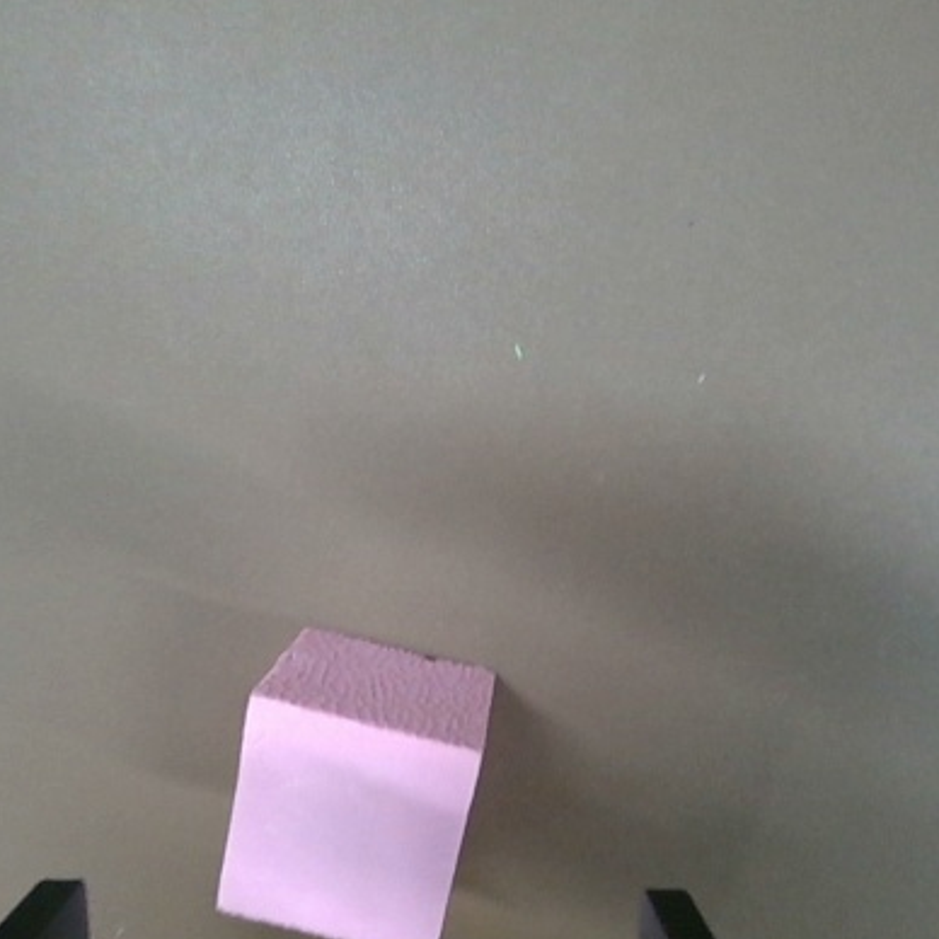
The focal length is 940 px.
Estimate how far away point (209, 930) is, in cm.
32.0
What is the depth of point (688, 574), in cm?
27.3
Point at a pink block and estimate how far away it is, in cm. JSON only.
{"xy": [364, 732], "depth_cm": 23.5}
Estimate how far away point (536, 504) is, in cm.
27.4
